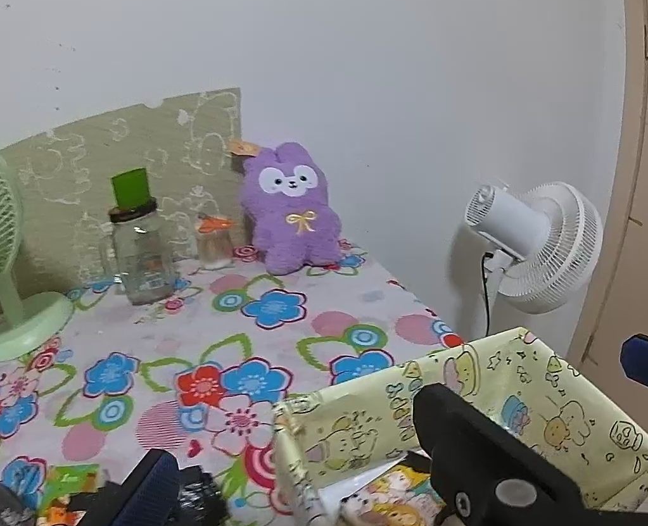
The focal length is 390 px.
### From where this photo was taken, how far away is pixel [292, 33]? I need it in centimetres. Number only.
58.5

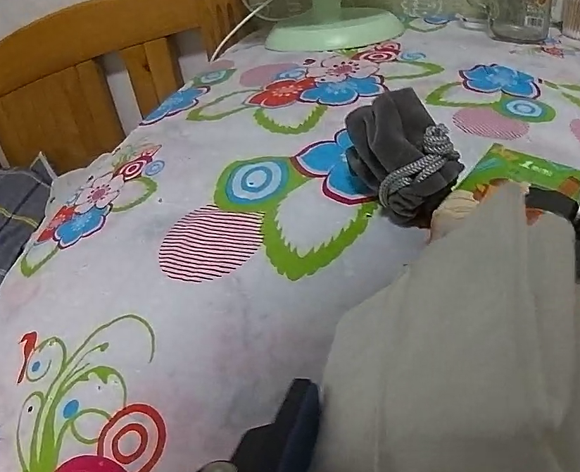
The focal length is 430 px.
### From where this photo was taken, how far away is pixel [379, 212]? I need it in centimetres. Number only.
21.1

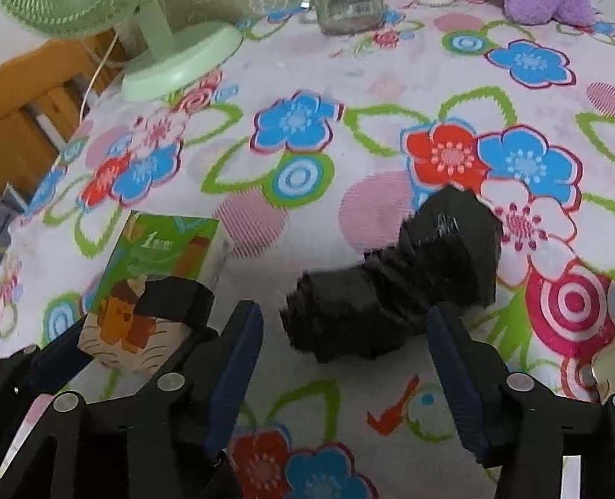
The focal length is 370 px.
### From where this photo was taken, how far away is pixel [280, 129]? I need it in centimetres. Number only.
27.7

